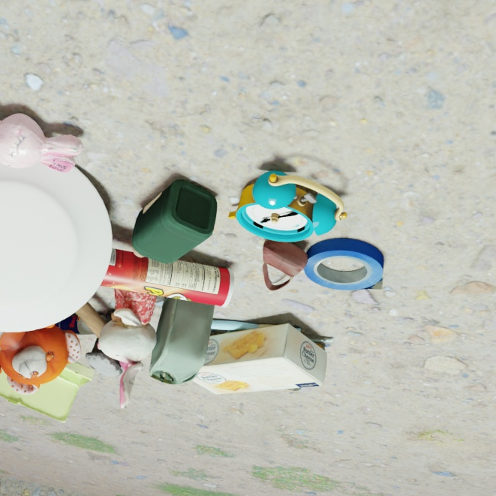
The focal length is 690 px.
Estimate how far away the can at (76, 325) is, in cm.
114.8
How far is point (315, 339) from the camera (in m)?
1.032
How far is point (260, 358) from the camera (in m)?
1.022
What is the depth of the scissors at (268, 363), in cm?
113.0
